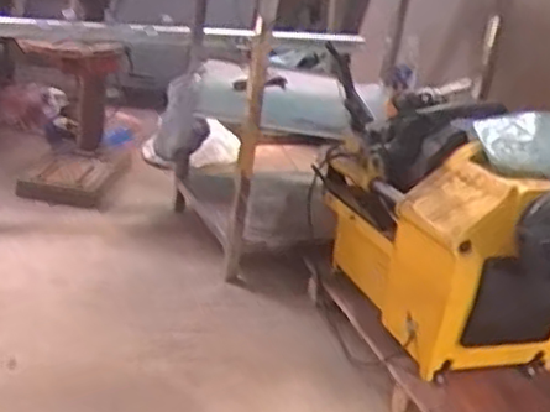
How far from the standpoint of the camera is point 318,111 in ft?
6.88

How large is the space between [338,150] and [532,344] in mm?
575

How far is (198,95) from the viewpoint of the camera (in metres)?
2.07

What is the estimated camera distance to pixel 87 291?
1.77 meters

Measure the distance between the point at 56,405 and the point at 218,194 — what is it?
83.3 centimetres

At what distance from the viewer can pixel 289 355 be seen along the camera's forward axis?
1.67 metres

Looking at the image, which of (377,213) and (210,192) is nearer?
(377,213)

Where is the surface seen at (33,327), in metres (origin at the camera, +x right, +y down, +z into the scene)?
(-0.481, 0.242, 1.623)

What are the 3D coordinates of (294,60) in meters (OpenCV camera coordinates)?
(0.064, -0.480, 2.763)

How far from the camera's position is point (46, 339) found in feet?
5.23

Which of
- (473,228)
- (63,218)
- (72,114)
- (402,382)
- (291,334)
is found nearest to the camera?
(473,228)

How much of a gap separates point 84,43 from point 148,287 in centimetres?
64.5

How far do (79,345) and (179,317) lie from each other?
0.25m

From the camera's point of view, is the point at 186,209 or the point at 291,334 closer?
the point at 291,334

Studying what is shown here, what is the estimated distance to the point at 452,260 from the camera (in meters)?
1.44

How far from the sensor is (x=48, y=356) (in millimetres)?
1542

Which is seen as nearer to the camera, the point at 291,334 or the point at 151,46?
the point at 291,334

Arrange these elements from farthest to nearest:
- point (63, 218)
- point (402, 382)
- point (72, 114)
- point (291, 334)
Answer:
point (72, 114) > point (63, 218) > point (291, 334) > point (402, 382)

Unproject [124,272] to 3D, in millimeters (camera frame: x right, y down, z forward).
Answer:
(-343, 152, 1867)

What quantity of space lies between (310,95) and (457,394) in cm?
88.6

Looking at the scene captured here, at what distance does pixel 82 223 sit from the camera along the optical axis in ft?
6.74

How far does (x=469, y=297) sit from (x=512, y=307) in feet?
0.34

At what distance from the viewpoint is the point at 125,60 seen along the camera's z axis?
224.7 cm
